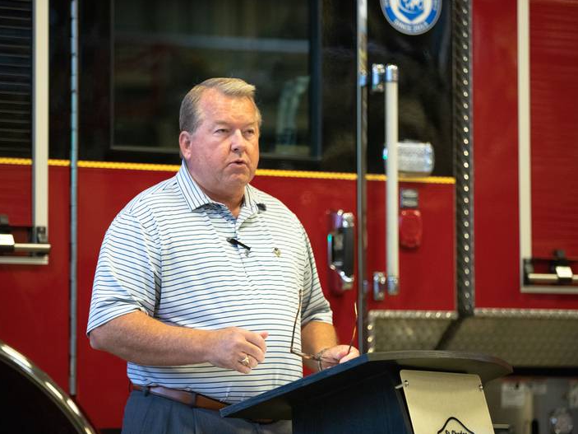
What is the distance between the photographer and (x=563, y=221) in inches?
288

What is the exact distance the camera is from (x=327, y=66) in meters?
6.97

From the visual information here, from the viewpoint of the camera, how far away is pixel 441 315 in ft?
23.2

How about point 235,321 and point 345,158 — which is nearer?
point 235,321

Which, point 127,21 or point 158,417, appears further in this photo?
point 127,21

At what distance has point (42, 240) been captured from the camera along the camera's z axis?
6.14m

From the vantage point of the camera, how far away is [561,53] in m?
7.39

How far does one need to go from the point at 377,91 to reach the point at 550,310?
38.7 inches

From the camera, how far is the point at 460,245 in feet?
23.6

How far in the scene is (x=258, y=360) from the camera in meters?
4.67

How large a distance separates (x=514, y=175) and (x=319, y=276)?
88 cm

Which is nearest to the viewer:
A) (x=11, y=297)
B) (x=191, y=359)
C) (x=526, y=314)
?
(x=191, y=359)

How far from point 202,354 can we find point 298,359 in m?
0.72

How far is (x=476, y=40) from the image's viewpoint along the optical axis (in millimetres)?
7306

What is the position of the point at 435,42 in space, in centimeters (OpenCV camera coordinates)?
(50, -59, 722)

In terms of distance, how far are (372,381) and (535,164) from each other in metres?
3.11

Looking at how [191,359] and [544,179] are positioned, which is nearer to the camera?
[191,359]

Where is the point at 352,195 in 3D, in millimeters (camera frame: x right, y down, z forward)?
(206, -70, 6917)

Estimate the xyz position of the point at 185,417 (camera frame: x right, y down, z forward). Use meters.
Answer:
(-0.25, 0.49, 5.16)

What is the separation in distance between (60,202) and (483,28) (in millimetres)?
1821

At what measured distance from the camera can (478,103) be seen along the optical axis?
7.26m

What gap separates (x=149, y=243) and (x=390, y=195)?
1723mm

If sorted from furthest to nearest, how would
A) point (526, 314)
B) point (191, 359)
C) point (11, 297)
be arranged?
point (526, 314) > point (11, 297) > point (191, 359)
